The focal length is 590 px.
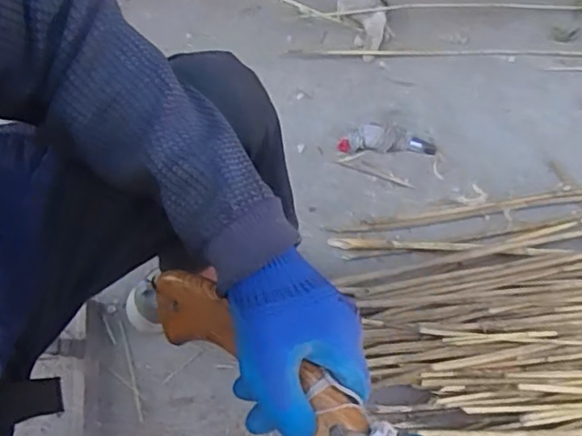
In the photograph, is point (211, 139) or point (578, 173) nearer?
point (211, 139)

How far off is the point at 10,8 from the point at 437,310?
26.10 inches

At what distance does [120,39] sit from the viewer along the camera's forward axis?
0.381 m

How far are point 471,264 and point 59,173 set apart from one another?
0.634 m

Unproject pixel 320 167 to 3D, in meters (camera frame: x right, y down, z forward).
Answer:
(0.050, -0.086, 1.005)

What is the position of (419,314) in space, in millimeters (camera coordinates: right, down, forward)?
(179, 135, 829)

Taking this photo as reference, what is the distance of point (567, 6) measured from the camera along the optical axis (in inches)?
44.38

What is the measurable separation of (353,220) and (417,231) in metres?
0.104

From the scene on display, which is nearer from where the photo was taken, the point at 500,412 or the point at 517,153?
the point at 500,412

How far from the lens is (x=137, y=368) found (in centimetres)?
87.7

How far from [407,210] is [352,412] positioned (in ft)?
2.149

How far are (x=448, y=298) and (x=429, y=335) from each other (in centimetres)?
6.2

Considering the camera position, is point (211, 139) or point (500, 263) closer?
point (211, 139)

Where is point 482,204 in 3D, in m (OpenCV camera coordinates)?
(0.314, -0.022, 0.972)

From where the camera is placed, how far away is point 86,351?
0.879 meters

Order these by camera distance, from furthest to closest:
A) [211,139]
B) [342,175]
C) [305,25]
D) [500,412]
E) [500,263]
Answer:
[305,25]
[342,175]
[500,263]
[500,412]
[211,139]

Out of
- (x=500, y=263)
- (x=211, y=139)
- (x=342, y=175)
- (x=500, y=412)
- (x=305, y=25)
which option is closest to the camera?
(x=211, y=139)

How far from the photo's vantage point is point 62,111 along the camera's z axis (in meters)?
0.377

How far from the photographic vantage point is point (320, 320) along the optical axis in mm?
350

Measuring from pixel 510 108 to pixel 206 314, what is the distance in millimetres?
845

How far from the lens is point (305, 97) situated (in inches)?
41.51

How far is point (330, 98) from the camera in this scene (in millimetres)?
1058

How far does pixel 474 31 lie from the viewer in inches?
44.22
